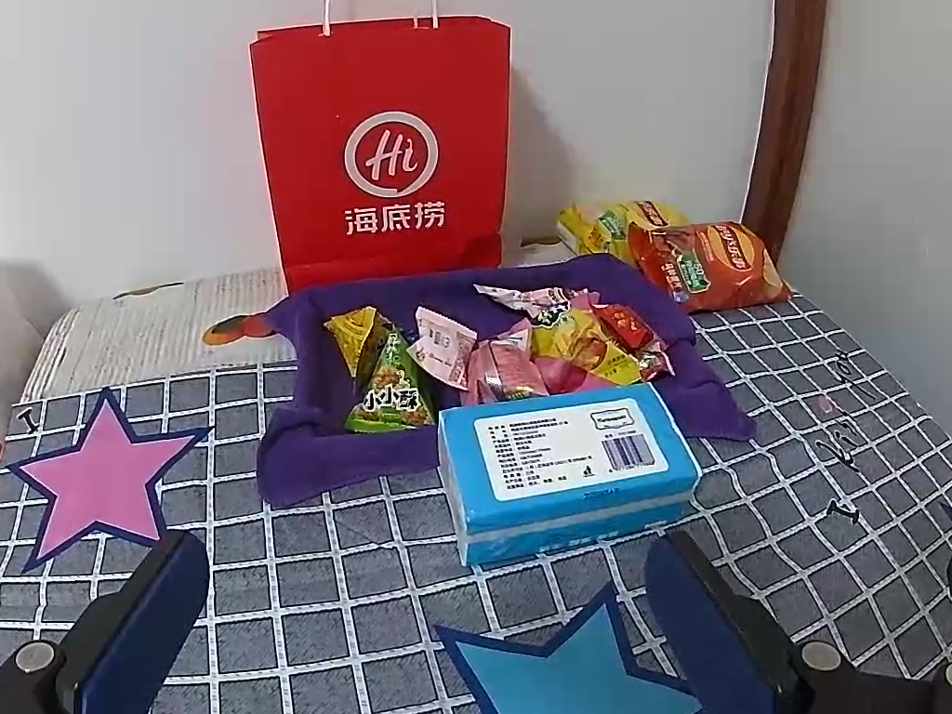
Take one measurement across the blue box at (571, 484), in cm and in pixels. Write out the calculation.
Actual span ~ 9.7 cm
Endpoints: (559, 396), (580, 543)
Span in pixels = sqrt((580 - 559)**2 + (543 - 396)**2) = 148 px
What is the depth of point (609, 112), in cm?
62.8
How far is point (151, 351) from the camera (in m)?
0.519
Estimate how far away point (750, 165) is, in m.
0.723
